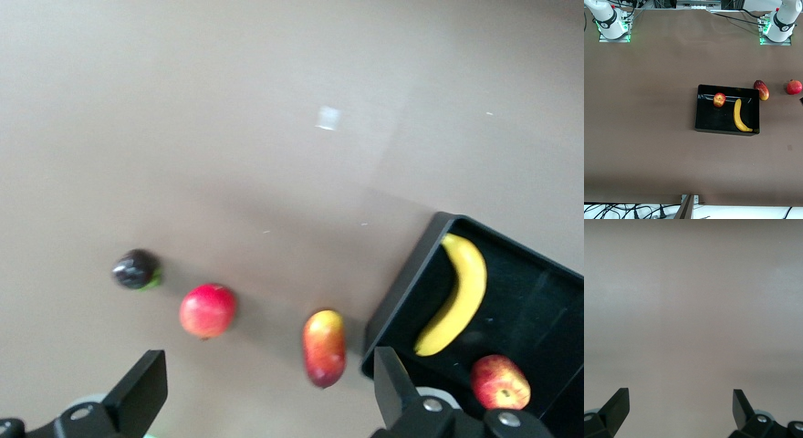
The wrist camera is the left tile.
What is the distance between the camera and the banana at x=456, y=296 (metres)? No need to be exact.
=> Close to 0.48 metres.
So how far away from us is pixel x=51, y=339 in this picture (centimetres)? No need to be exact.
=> Around 63 centimetres.
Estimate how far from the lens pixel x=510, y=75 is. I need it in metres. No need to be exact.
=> It's about 0.46 metres away.
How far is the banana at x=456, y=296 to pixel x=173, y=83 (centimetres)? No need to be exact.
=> The distance is about 51 centimetres.
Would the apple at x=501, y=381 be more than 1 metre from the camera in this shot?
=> no
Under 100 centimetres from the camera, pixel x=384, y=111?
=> yes
